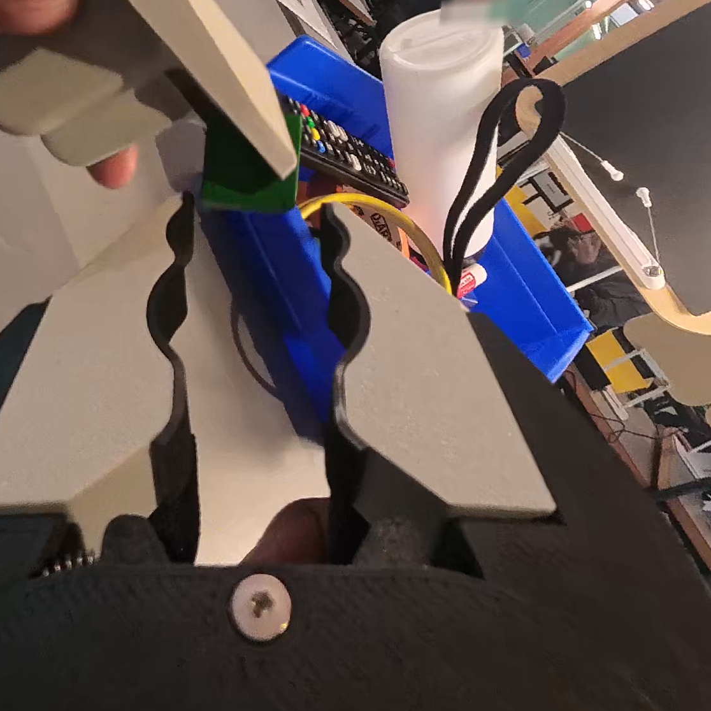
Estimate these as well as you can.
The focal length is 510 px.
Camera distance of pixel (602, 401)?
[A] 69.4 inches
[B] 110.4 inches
A

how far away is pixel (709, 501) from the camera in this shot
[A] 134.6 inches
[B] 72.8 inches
B

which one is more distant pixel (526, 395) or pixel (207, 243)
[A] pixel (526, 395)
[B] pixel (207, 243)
B

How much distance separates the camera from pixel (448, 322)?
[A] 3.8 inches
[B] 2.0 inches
A

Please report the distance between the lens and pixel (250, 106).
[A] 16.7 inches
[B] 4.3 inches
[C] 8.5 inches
B

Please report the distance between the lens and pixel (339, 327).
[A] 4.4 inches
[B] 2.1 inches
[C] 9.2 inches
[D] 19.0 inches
A

